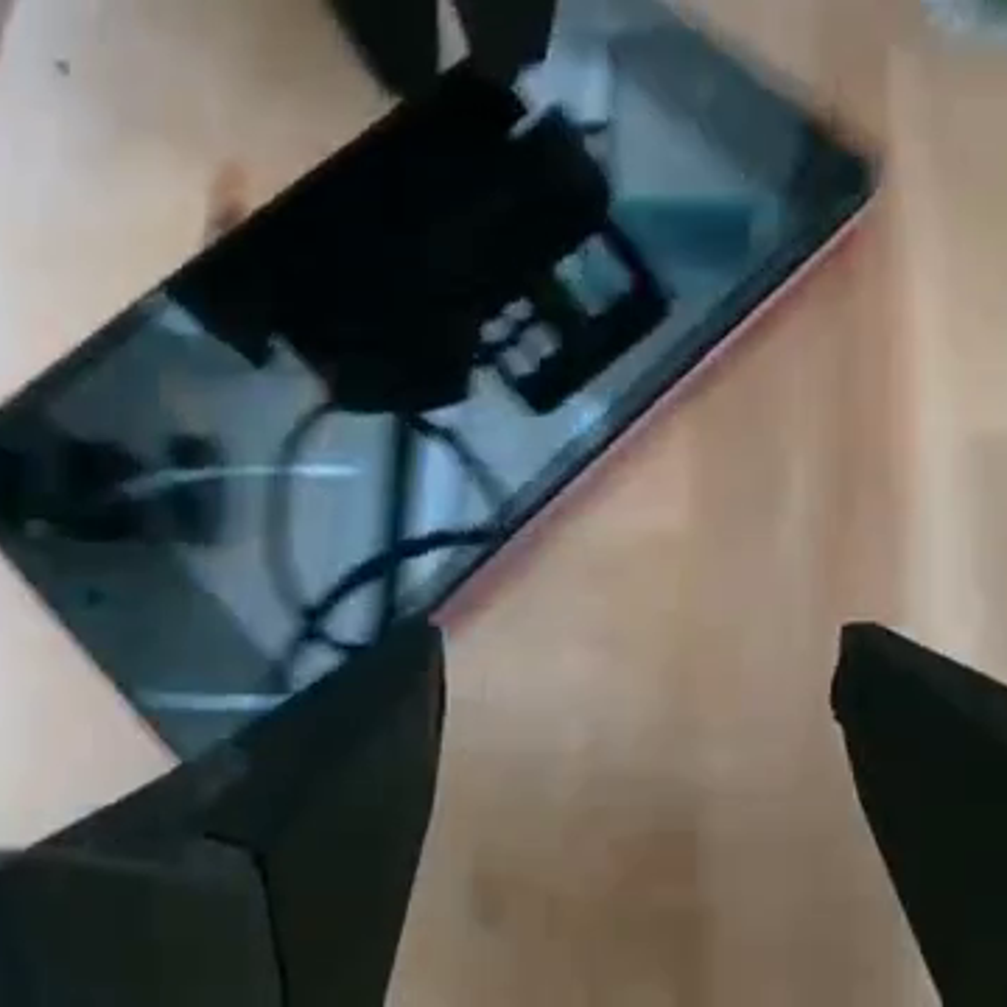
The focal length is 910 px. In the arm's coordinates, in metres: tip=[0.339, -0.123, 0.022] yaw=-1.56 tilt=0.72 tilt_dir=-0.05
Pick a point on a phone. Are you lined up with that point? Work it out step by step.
Phone: at (393, 393)
Going straight down, the gripper lands at: (628, 708)
Error right in the picture: about -0.038 m
Error up in the picture: about 0.051 m
Picture right, in the arm's axes = (cos(yaw), sin(yaw)) = (cos(-1.56), sin(-1.56)) = (0.011, -1.000)
Picture up, in the arm's axes = (-sin(yaw), cos(yaw)) = (1.000, 0.011)
Move = error right * picture right + error up * picture up = -0.038 * (0.011, -1.000) + 0.051 * (1.000, 0.011) = (0.051, 0.039) m
Goal = tip + move = (0.339, -0.123) + (0.051, 0.039) = (0.390, -0.084) m
Distance to move = sqrt(0.051^2 + 0.039^2) = 0.064 m
Lined up (within 0.02 m)? 0.064 >= 0.02, so no
